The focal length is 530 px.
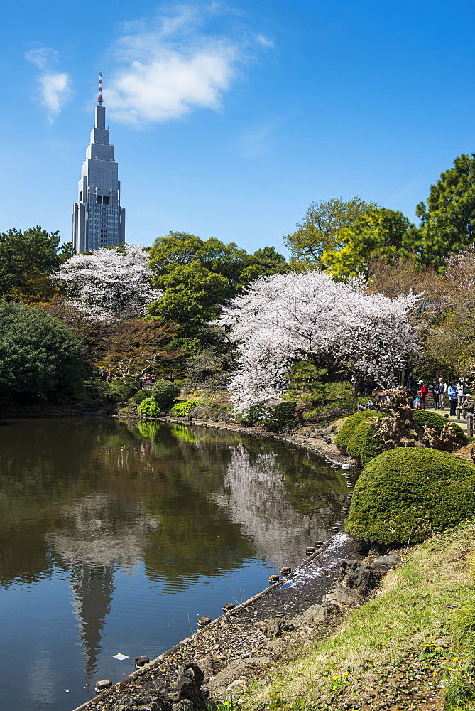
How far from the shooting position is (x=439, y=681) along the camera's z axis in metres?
3.60

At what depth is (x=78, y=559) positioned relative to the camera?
27.9ft

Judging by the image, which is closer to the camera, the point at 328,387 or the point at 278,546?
the point at 278,546

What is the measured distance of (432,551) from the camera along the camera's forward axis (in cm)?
687

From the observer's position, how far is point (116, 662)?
5.65m

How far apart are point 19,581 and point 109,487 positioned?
574cm

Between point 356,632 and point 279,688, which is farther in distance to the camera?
point 356,632

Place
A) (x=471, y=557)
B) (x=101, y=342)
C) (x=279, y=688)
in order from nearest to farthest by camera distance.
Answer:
(x=279, y=688), (x=471, y=557), (x=101, y=342)

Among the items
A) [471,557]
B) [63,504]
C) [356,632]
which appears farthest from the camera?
[63,504]

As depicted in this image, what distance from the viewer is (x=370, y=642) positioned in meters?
4.42

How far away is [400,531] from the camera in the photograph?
765 centimetres

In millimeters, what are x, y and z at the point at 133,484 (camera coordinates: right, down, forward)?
(-2713, 3350, 13719)

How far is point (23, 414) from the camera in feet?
95.8

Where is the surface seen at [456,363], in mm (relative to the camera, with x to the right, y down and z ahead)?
(8332, 311, 20109)

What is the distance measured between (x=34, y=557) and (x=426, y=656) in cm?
673

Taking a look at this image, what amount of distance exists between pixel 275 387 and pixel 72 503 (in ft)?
41.3

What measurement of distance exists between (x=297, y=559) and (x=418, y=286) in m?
19.2

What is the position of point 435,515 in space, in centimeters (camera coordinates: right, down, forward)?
(287, 231, 766)

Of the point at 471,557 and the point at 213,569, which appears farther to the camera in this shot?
the point at 213,569

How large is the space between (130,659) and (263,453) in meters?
12.9

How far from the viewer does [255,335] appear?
23.8 meters

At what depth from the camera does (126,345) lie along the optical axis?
109ft

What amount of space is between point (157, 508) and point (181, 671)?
7142 millimetres
